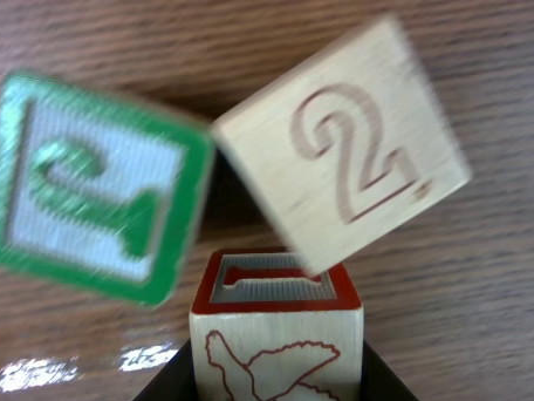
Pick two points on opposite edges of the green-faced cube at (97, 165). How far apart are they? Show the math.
True size ≈ 2.9 cm
Endpoints: (67, 281), (116, 98)
Apparent size = √((116 − 67)² + (281 − 98)²) = 189 px
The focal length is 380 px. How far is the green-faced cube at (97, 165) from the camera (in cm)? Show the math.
Distance = focal length × true size / apparent size = 380 × 2.9 / 189 = 5.8 cm
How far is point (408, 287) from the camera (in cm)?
9.8
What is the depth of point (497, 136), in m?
0.09
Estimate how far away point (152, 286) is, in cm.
6.1
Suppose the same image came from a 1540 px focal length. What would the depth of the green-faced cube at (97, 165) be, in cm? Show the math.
Distance = focal length × true size / apparent size = 1540 × 2.9 / 189 = 23.6 cm
